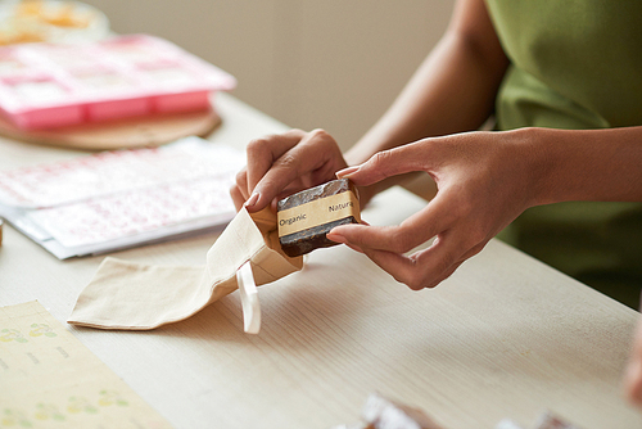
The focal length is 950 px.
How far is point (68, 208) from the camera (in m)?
0.795
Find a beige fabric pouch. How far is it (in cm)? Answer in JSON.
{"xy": [181, 283], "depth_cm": 68.5}
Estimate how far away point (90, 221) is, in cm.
77.5
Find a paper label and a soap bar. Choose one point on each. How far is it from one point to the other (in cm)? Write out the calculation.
Paper label: pixel (319, 212), depth ≈ 63.4 cm
Soap bar: pixel (316, 216), depth ≈ 63.4 cm
Offset in the image plane ≈ 0.3 cm
Depth offset = 63.4 − 63.4 = 0.0 cm
Total distance = √(offset in the image plane² + depth offset²) = √(0.3² + 0.0²) = 0.3 cm
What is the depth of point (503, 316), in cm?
65.7
